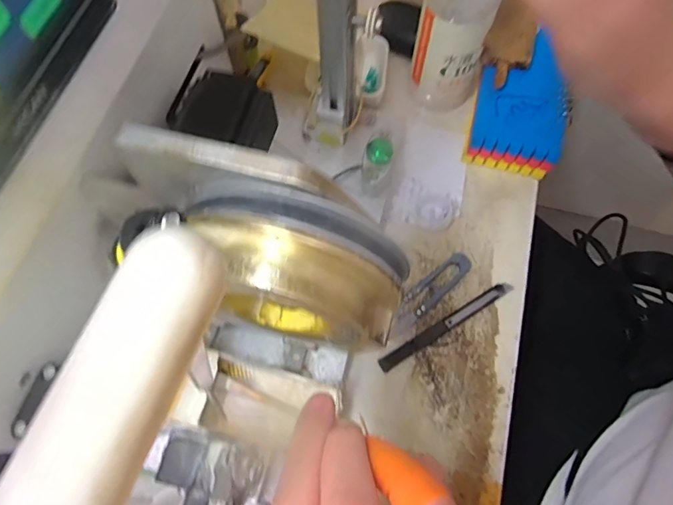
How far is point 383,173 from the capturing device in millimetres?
368

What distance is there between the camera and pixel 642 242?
0.955 m

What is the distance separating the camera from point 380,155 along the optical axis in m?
0.371

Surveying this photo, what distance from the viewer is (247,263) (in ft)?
0.600

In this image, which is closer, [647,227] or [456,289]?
[456,289]

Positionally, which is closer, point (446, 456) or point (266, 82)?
point (446, 456)

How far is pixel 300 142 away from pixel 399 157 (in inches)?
3.70

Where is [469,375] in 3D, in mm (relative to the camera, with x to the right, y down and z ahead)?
(106, 98, 349)

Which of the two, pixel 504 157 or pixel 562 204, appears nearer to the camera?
pixel 504 157

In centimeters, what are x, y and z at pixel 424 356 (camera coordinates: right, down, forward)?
(7.1, 8.4, 35.4)

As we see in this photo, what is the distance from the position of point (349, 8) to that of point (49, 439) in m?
0.291

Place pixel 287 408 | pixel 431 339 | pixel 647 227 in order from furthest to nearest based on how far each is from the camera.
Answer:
pixel 647 227
pixel 431 339
pixel 287 408

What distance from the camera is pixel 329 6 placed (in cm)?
28.5

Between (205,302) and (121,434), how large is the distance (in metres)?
0.032

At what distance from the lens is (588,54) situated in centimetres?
25.1

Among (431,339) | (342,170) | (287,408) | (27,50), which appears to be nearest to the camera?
(27,50)

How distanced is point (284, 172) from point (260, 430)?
0.205 meters

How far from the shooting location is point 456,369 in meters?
0.351

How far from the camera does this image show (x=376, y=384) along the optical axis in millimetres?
346

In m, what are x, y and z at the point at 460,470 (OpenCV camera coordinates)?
(0.091, 0.160, 0.322)

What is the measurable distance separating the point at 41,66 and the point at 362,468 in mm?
192

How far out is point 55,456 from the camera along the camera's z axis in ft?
0.287

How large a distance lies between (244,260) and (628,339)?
0.483m
